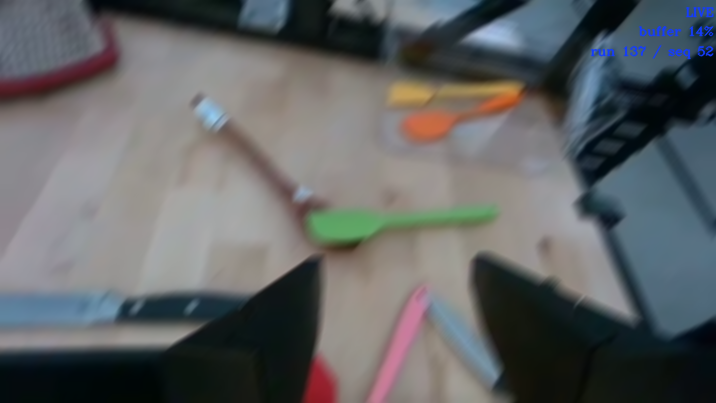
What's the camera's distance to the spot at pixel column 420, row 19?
Estimated at 19.3 in.
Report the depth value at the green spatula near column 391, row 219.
Roughly 13.5 in.
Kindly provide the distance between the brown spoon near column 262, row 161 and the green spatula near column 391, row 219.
roughly 5.3 in
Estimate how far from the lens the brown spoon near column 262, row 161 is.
About 13.6 in from the camera.
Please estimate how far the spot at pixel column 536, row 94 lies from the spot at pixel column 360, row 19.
I get 11.0 in.
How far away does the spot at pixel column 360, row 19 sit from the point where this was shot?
I'd say 19.5 in.
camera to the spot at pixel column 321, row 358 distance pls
It's 10.9 in away.
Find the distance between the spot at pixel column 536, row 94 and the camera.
I'd say 21.0 in.
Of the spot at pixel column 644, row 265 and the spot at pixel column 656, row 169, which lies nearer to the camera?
The spot at pixel column 644, row 265 is in front.
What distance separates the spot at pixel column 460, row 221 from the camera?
Estimated at 14.8 in.
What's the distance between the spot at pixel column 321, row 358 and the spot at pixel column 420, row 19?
I'd say 17.4 in.
